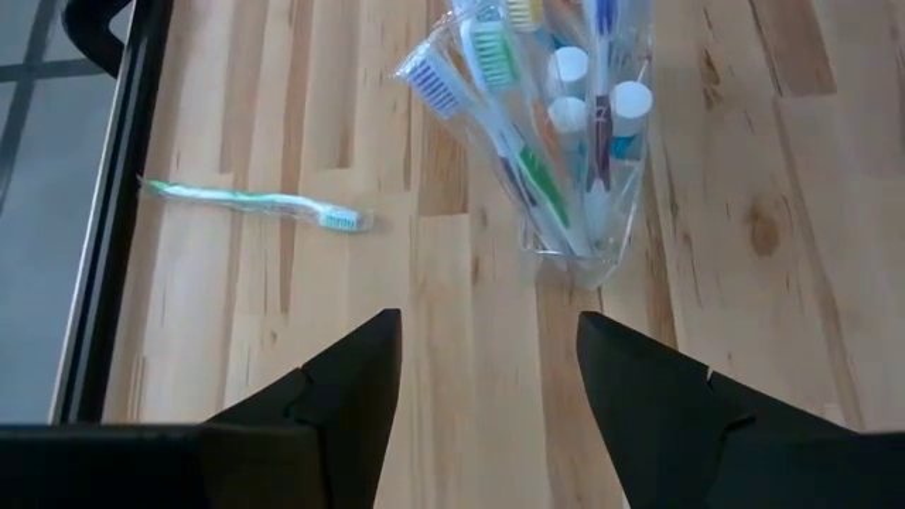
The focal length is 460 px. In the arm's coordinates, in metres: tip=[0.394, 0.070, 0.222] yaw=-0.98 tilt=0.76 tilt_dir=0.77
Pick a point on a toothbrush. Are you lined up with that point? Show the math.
Toothbrush: pixel (334, 218)
Going straight down, the gripper lands at: (524, 407)
Error right in the picture ≈ -0.130 m
Error up in the picture ≈ 0.133 m
Picture right, in the arm's axes = (cos(yaw), sin(yaw)) = (cos(-0.98), sin(-0.98)) = (0.557, -0.830)
Picture up, in the arm's axes = (-sin(yaw), cos(yaw)) = (0.830, 0.557)
Move = error right × picture right + error up × picture up = -0.130 × (0.557, -0.830) + 0.133 × (0.830, 0.557) = (0.038, 0.182) m
Goal = tip + move = (0.394, 0.070) + (0.038, 0.182) = (0.432, 0.252) m
Length of the move = √(0.038² + 0.182²) = 0.186 m
Lined up (within 0.02 m)? 0.186 ≥ 0.02, so no
